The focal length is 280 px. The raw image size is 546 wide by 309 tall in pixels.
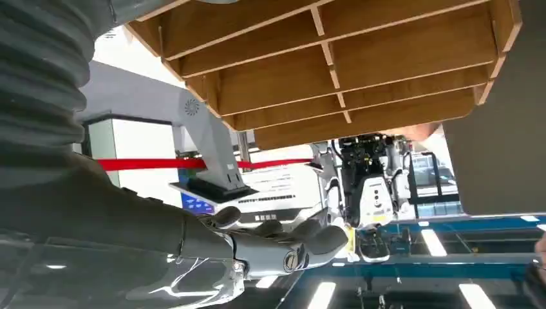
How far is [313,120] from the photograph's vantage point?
26.1 centimetres

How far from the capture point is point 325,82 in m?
0.205

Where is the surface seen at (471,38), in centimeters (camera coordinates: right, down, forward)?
(12.7, -7.5, 17.7)

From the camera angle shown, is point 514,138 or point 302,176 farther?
point 302,176

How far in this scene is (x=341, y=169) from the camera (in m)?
2.143

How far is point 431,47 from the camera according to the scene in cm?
18.4

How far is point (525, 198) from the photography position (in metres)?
0.248

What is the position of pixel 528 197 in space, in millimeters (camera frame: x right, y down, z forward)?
(228, 37, 247)

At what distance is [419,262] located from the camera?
12.798ft

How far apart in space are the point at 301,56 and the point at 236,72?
0.055 m

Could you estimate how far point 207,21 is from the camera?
0.547 feet

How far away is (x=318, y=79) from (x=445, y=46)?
0.085m

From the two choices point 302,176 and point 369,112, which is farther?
point 302,176

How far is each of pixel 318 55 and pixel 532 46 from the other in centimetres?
25.5

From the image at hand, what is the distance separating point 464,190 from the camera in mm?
270

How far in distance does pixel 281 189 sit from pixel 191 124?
6.449m

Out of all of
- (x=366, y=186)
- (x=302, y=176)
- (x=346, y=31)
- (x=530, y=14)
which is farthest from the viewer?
(x=302, y=176)
